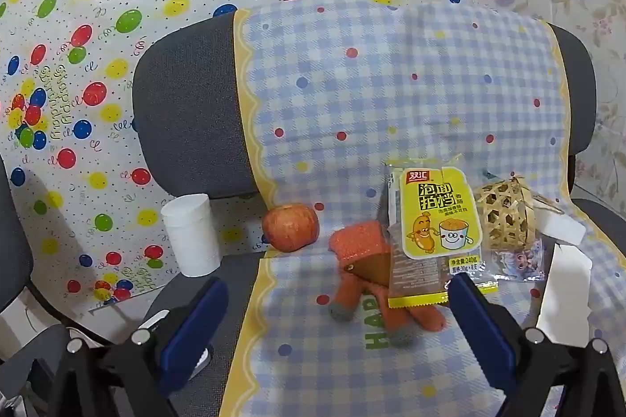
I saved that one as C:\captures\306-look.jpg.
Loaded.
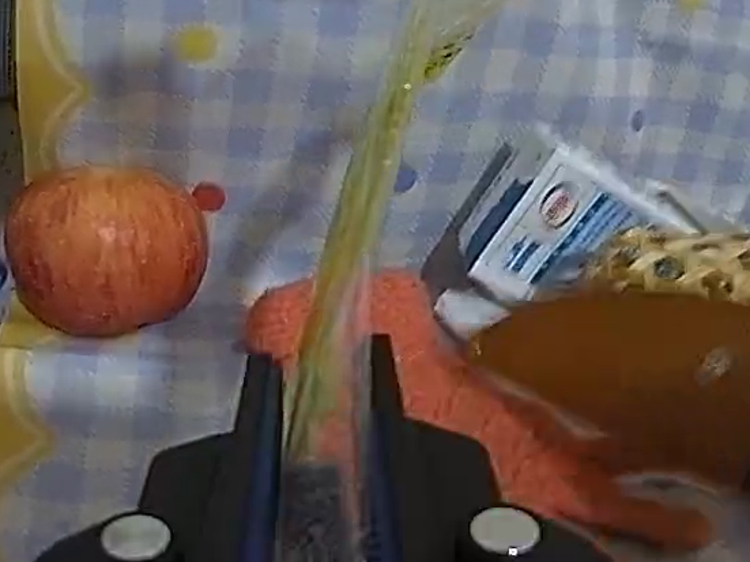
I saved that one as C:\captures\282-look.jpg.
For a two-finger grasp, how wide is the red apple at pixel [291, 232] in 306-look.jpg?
I'd estimate 8.1 cm.
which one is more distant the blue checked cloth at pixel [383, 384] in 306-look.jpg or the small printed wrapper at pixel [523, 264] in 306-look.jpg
The small printed wrapper is the farther one.
